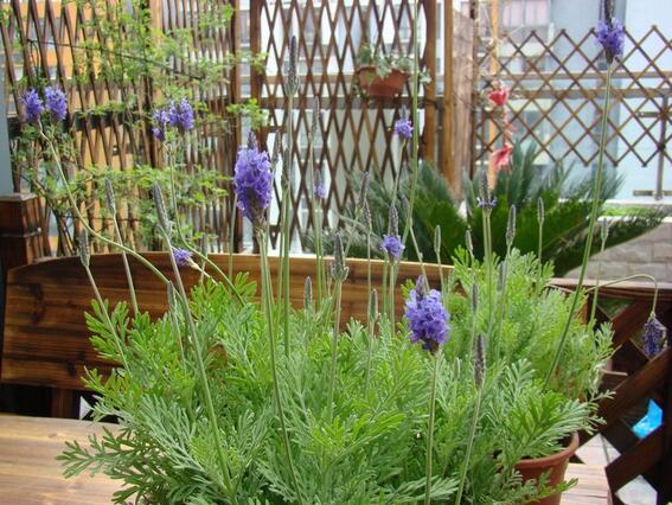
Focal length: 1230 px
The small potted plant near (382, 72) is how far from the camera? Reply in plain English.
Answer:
The camera is 3.84 m from the small potted plant near (382, 72).
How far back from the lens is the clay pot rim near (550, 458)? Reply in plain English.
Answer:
The clay pot rim near (550, 458) sits about 1.32 m away.
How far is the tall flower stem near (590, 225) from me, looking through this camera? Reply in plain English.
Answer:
The tall flower stem near (590, 225) sits about 1.26 m away.
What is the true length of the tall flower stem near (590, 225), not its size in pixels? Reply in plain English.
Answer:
0.34 m, roughly.
